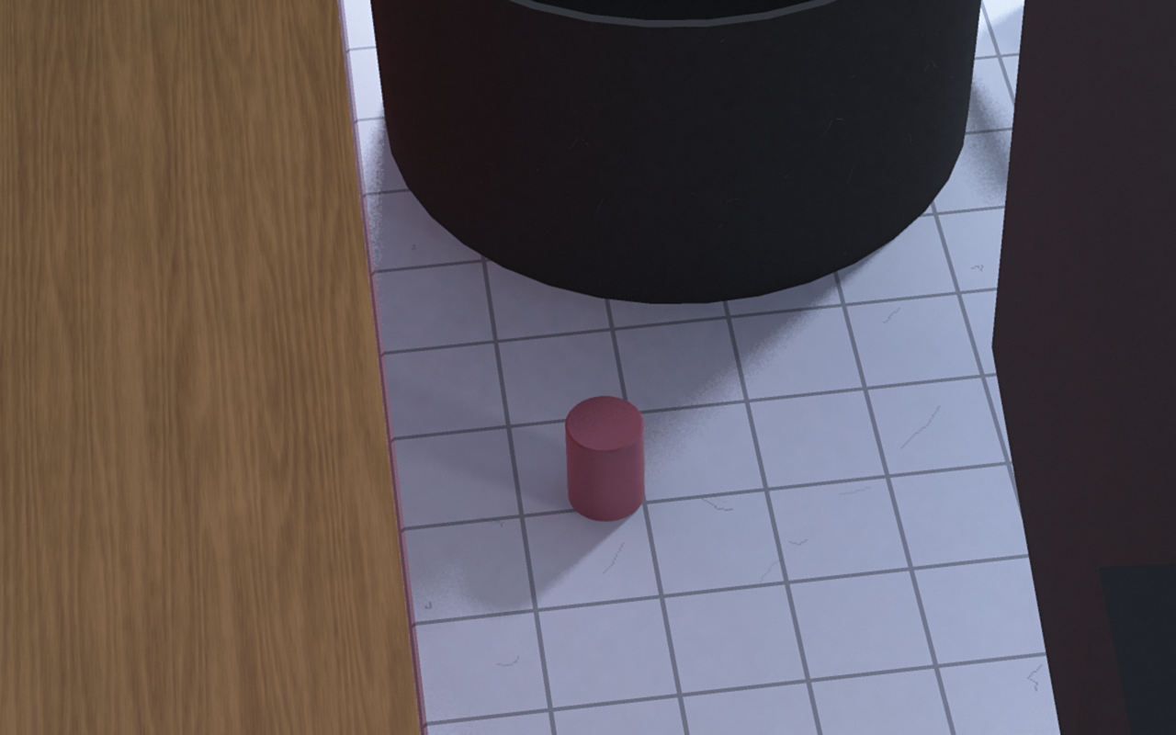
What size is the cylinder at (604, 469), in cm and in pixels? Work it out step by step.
Physical size ≈ 3.7 cm
Edges: (603, 396), (606, 521)
Size in the image = sqrt((606 - 603)^2 + (521 - 396)^2) = 125 px
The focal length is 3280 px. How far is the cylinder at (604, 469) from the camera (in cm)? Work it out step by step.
Distance from the camera = focal length * physical size / size in the image = 3280 * 3.7 / 125 = 97.1 cm
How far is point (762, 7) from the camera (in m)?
1.12
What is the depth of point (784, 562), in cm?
94.9
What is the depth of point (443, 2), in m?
0.97
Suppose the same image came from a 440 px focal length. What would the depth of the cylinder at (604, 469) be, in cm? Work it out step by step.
Distance from the camera = focal length * physical size / size in the image = 440 * 3.7 / 125 = 13.0 cm
